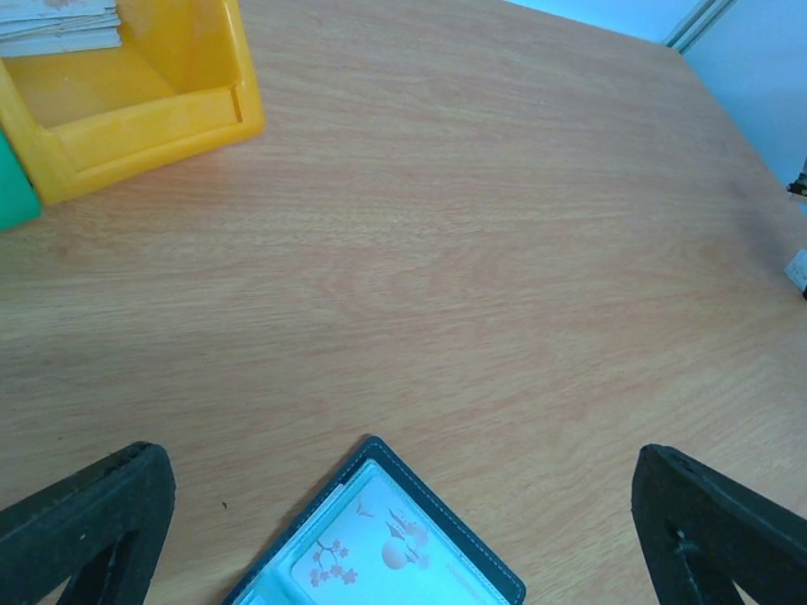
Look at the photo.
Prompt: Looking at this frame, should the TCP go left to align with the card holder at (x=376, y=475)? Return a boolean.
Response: true

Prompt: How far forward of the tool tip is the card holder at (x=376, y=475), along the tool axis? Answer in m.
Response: about 0.096m

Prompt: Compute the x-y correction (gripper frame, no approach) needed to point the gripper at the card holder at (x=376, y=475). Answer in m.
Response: left by 0.013m, down by 0.099m

